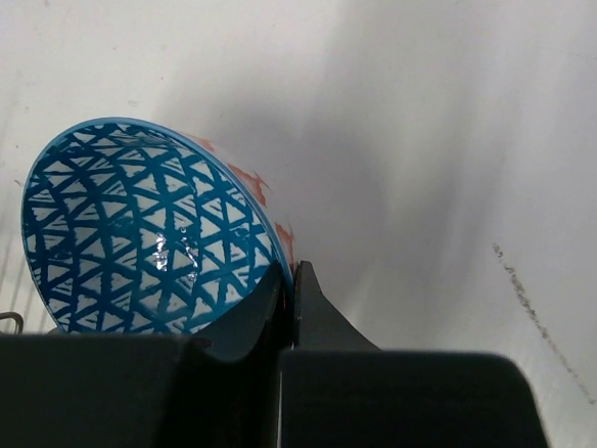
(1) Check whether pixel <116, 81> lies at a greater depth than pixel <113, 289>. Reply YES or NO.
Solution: YES
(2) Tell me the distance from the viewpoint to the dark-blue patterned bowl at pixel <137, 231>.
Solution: 185 millimeters, roughly.
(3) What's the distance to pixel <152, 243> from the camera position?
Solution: It's 189 millimeters away.
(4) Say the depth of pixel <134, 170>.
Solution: Somewhere near 167 millimeters.
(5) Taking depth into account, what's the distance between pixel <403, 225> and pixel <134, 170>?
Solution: Roughly 119 millimeters.
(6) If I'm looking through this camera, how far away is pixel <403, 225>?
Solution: Depth: 182 millimeters.
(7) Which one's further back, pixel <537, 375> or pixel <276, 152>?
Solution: Pixel <276, 152>.
